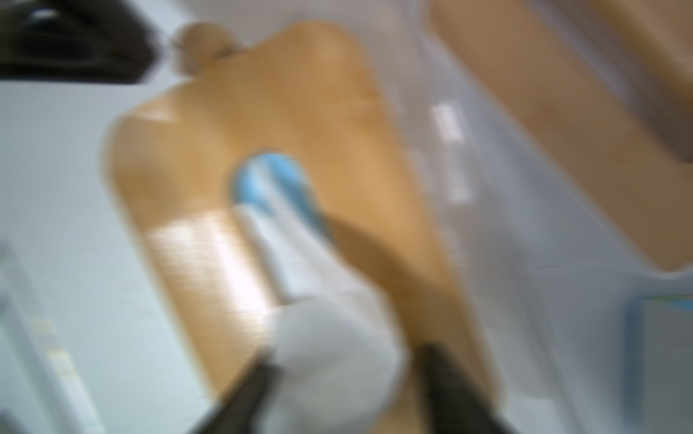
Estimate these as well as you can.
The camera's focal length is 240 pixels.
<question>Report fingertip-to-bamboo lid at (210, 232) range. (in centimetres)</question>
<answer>7.0 cm.</answer>
